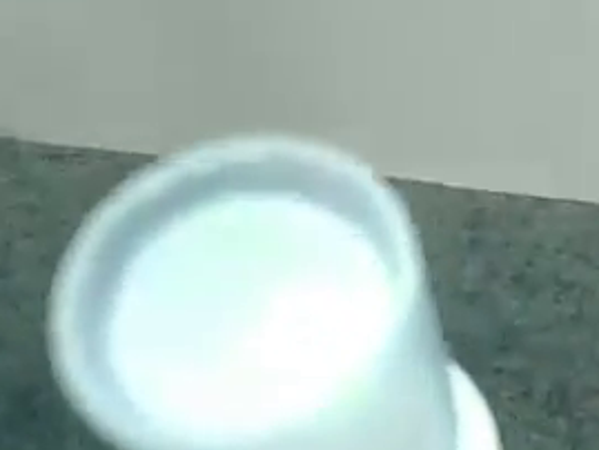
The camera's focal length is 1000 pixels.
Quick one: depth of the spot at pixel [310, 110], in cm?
29.6
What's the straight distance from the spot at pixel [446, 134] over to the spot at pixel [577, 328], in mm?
69
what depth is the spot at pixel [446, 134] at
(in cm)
28.8
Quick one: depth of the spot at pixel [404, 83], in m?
0.281
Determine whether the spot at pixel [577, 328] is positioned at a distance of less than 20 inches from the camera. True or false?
true
